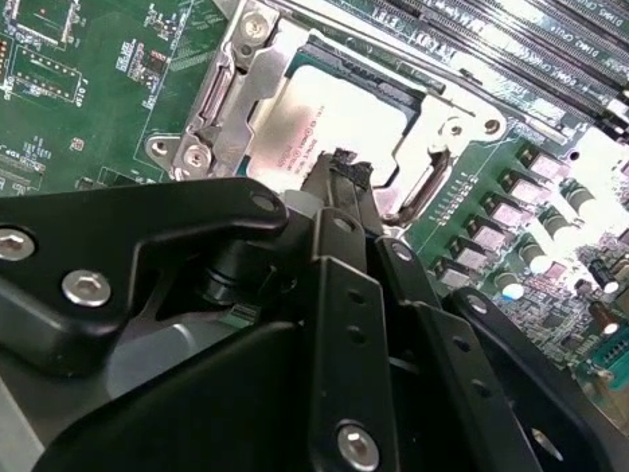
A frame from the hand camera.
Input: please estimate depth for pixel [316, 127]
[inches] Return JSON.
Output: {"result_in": 6.5}
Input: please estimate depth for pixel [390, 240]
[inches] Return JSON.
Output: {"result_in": 5.2}
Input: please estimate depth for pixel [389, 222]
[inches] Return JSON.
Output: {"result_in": 7.4}
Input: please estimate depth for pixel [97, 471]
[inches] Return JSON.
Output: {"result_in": 2.2}
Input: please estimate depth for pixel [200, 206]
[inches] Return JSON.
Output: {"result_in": 4.0}
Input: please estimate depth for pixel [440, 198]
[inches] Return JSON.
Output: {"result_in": 7.4}
